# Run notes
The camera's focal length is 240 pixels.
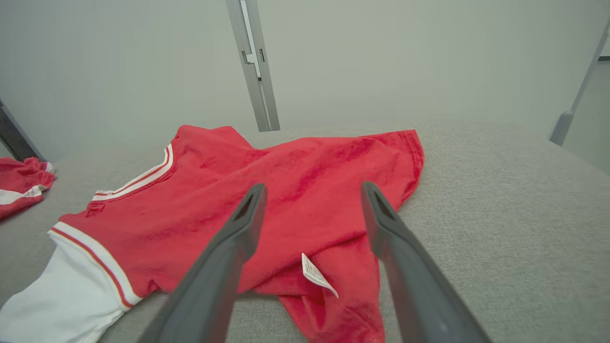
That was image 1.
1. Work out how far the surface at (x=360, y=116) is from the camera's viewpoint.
approx. 77.5 cm
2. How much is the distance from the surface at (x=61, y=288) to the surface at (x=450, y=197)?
approx. 41.8 cm
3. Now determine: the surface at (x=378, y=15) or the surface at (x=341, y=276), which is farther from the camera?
the surface at (x=378, y=15)
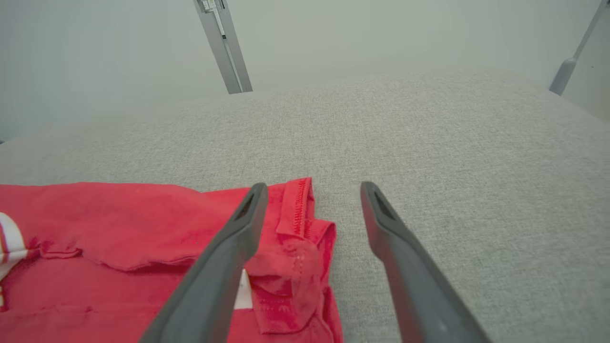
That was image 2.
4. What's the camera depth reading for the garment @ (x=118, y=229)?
approx. 18.6 cm
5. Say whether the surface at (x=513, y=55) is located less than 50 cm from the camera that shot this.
nope
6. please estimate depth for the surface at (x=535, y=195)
approx. 17.9 cm
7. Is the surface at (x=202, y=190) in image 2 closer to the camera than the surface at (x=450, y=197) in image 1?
yep
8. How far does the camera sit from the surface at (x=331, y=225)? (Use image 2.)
approx. 16.3 cm
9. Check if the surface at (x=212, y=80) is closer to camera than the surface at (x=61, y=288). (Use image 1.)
nope
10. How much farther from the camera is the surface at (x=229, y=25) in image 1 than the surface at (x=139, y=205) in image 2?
47.1 cm
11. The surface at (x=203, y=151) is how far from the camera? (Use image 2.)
approx. 27.4 cm
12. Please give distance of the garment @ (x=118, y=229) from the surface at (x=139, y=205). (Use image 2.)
approx. 2.5 cm
